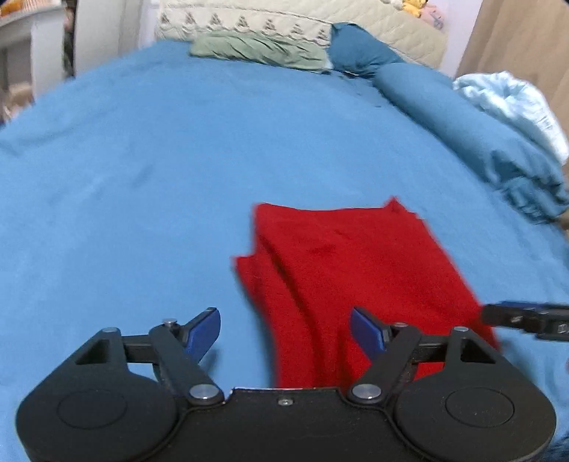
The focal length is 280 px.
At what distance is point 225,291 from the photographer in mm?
202

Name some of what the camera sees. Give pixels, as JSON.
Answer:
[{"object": "red garment", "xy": [348, 274]}]

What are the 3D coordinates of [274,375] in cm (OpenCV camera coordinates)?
(-0.7, 9.3, 16.0)

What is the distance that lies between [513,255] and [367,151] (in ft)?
1.14

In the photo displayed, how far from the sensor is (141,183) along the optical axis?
0.27m

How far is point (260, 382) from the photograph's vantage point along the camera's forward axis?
0.508 ft

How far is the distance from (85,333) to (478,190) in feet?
2.37

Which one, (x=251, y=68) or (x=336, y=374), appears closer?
(x=336, y=374)

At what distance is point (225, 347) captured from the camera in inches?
6.66

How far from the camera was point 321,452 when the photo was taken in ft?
0.13

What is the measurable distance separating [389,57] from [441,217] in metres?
1.33

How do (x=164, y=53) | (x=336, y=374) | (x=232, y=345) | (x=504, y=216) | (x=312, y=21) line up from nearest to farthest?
(x=336, y=374)
(x=232, y=345)
(x=504, y=216)
(x=164, y=53)
(x=312, y=21)

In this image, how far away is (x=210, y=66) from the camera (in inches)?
32.48

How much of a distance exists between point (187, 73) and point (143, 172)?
591 millimetres

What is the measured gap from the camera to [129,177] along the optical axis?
27.5 cm

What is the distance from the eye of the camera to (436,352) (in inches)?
3.27

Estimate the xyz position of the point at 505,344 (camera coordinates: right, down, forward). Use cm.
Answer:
(24.9, 12.3, 21.2)

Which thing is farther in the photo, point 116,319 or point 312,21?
point 312,21
